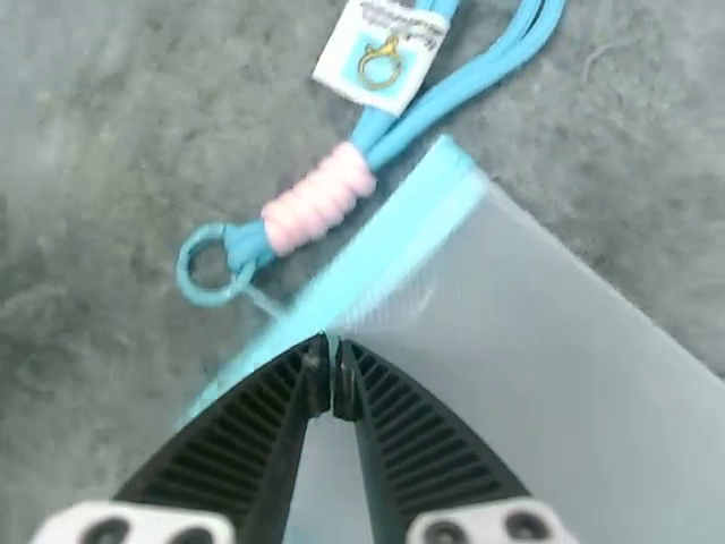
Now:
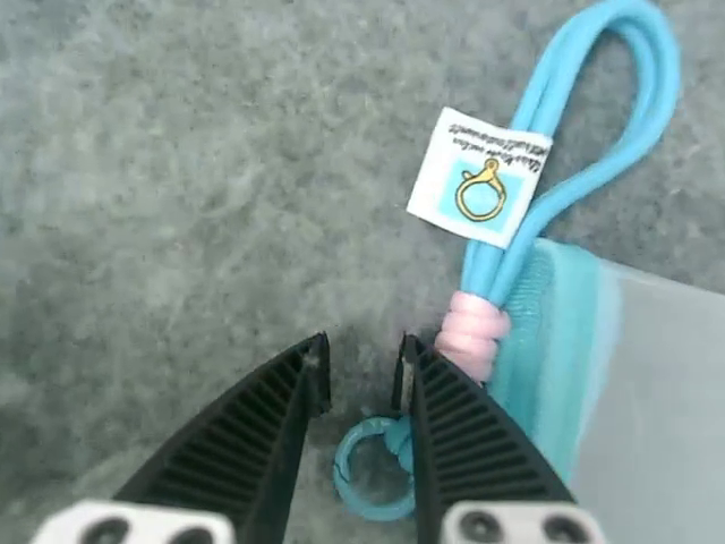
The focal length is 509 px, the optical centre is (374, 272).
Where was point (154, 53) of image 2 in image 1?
out of view
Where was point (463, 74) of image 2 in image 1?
out of view
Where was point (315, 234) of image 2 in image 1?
[191, 87]
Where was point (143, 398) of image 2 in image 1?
[46, 245]
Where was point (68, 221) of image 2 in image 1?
out of view
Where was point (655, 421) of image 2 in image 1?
[526, 240]
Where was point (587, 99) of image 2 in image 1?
out of view
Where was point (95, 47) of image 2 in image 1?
out of view
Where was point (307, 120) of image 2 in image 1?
out of view
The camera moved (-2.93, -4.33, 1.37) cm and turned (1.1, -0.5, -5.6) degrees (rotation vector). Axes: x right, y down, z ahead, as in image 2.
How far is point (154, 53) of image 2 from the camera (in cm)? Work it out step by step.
In image 1: out of view, so can't triangulate
Estimated depth ≈ 12.6 cm
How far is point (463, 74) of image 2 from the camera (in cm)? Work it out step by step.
In image 1: out of view, so can't triangulate
Estimated depth ≈ 13.6 cm
